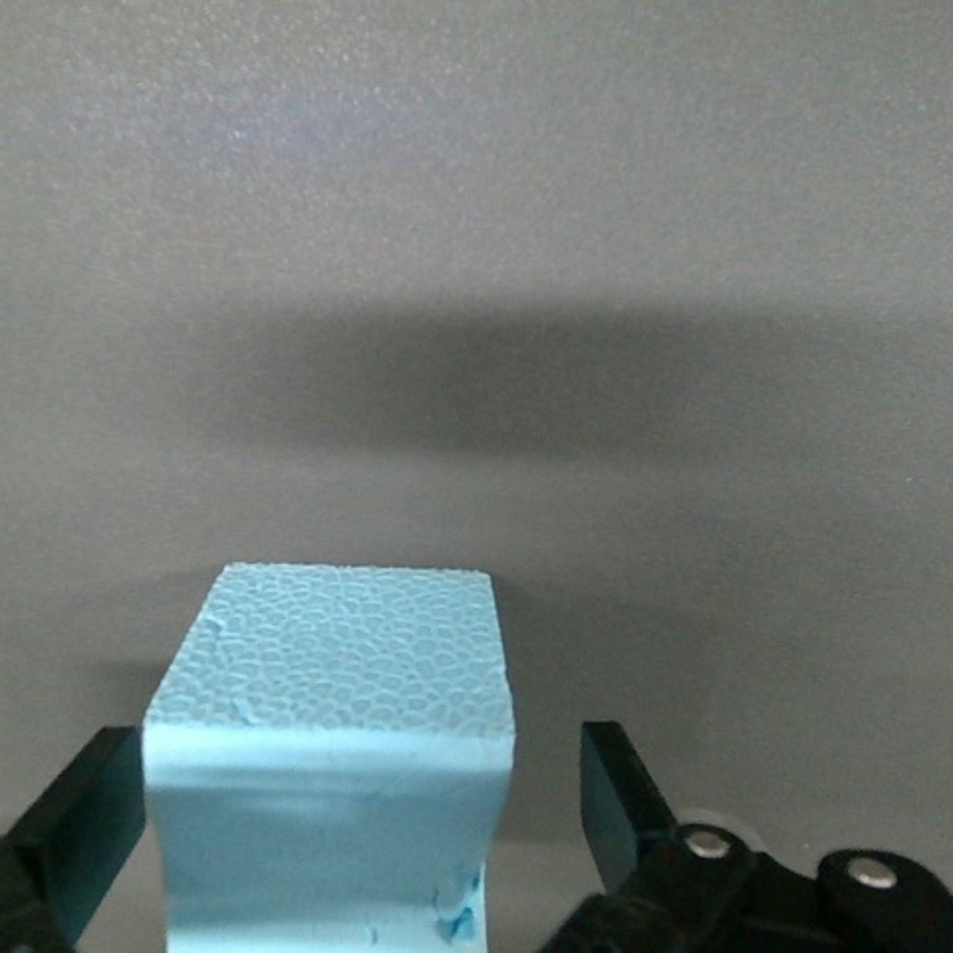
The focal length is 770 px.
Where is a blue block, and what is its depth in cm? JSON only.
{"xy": [330, 723], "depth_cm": 11.2}
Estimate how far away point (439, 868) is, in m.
0.12
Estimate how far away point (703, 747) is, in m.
0.18
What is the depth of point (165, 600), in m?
0.17
